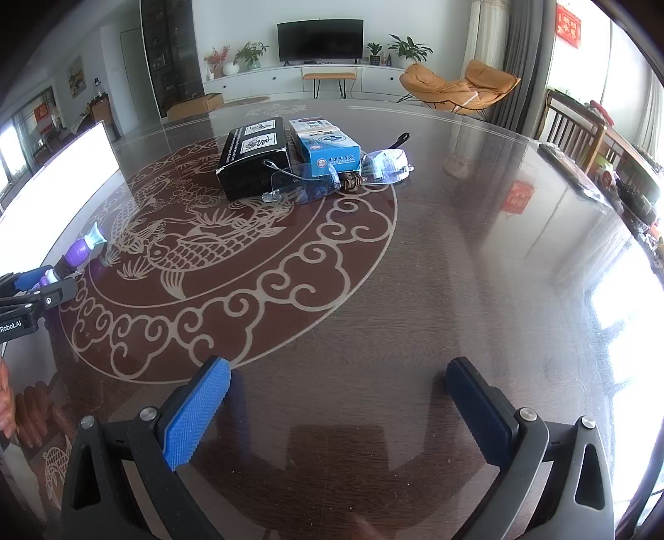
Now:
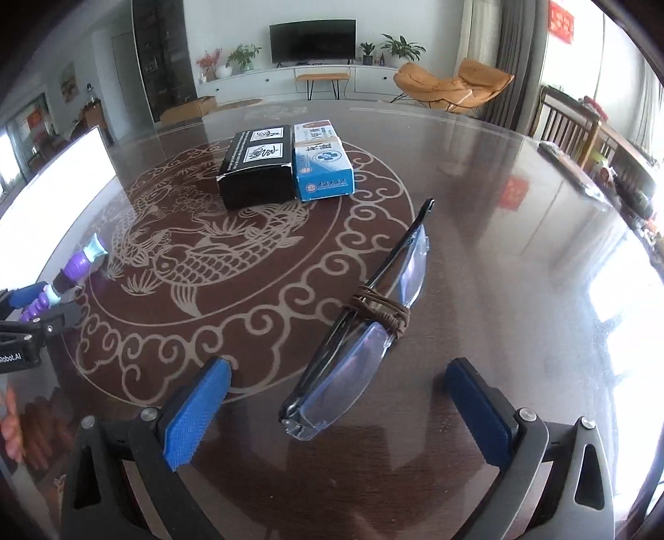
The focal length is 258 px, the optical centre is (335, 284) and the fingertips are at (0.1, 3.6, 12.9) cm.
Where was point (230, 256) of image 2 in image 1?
[217, 244]
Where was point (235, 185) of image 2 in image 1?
[233, 177]
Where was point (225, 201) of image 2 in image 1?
[224, 191]
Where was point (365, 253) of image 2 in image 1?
[343, 243]
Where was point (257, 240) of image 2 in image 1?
[242, 230]
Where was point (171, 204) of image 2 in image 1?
[168, 196]
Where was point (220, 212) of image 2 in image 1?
[211, 204]
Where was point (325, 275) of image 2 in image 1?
[303, 263]
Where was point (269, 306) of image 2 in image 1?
[247, 291]
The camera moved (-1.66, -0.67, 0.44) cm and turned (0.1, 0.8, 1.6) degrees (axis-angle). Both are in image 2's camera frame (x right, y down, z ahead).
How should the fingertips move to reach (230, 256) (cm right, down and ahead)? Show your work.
Match in image 1: (217, 244)
Lens distortion: too large to triangulate
Estimated depth ≈ 16.2 cm
Right of the camera ≈ -7.0 cm
Down from the camera ≈ -1.9 cm
From the fingertips = (right, down, depth) - fingertips = (-7.0, -1.9, 16.2) - (0.1, 3.6, 12.9) = (-7.1, -5.5, 3.3) cm
Between the fingers? no
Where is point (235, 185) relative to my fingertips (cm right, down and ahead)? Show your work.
Match in image 1: (233, 177)
Lens distortion: too large to triangulate
Estimated depth ≈ 18.2 cm
Right of the camera ≈ -7.9 cm
Down from the camera ≈ -7.9 cm
From the fingertips = (right, down, depth) - fingertips = (-7.9, -7.9, 18.2) - (0.1, 3.6, 12.9) = (-8.0, -11.5, 5.3) cm
Between the fingers? no
